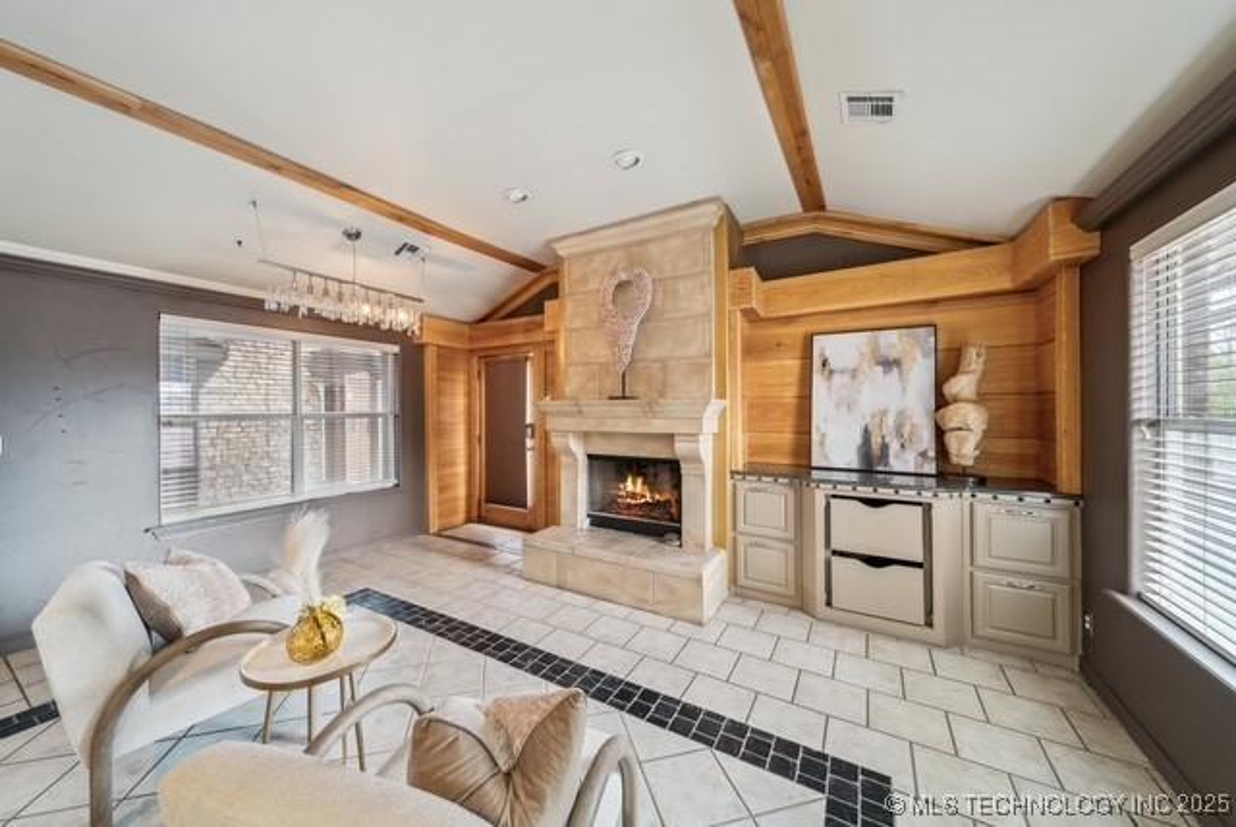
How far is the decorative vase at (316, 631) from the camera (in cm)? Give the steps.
Endpoints: (321, 598), (321, 660)
True size ~ 21.8 cm
Size in the image = 660 - 598 = 62 px
Focal length ~ 450 px
Distance from the camera = focal length * true size / size in the image = 450 * 21.8 / 62 = 158.2 cm
